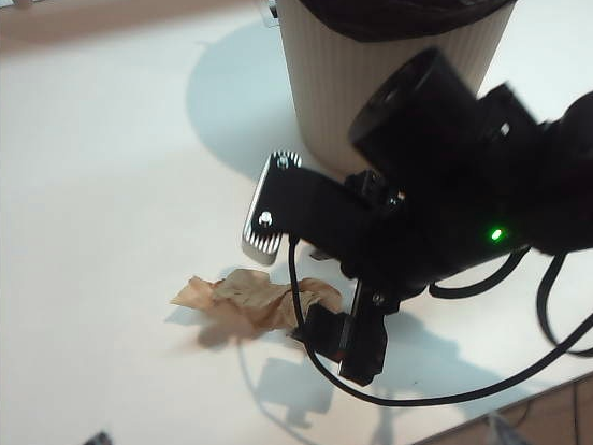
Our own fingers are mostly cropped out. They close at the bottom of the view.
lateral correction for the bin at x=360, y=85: Right.
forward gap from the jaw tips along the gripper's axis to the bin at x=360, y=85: 36 centimeters.
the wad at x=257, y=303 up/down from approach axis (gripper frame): Down: 17 centimeters.
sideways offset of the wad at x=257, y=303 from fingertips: Left: 7 centimeters.
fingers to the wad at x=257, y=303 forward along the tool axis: 29 centimeters.
